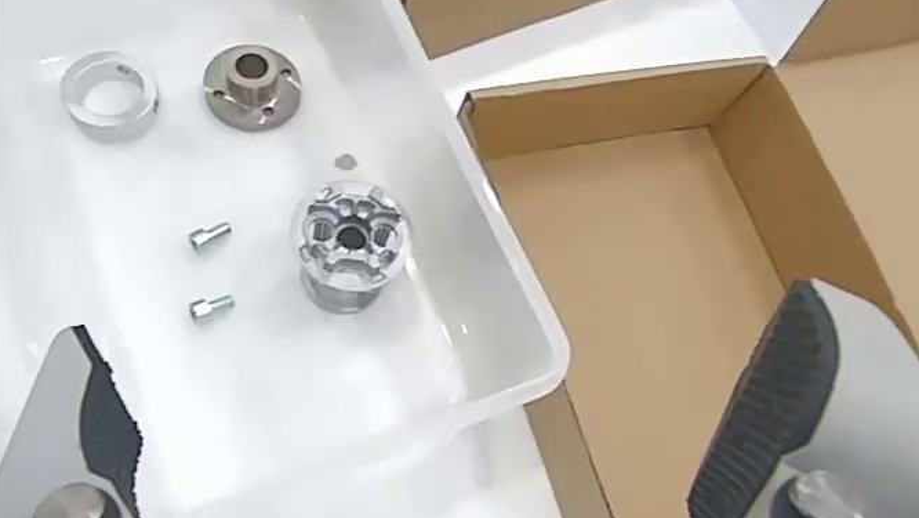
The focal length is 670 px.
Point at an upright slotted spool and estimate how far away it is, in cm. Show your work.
Position in the image: (344, 247)
Edges: (297, 248), (409, 248)
Size in the image = 409 - 297 = 112 px
Physical size ~ 5.2 cm
Distance = focal length * physical size / size in the image = 670 * 5.2 / 112 = 31.1 cm
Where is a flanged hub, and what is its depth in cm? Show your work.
Position in the image: (249, 86)
Edges: (203, 88), (301, 88)
Size in the image = 301 - 203 = 98 px
Physical size ~ 5.5 cm
Distance = focal length * physical size / size in the image = 670 * 5.5 / 98 = 37.6 cm
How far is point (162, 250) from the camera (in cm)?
34.4
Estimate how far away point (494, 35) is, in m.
0.45
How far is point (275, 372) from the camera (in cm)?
33.4
